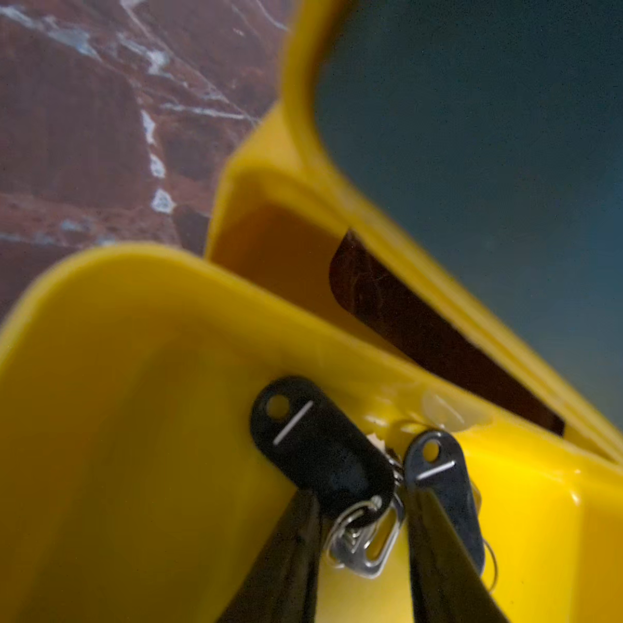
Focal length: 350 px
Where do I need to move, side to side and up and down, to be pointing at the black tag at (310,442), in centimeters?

Shift it 1.5 cm left and 1.0 cm up.

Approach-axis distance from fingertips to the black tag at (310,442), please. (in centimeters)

About 1.2 cm.

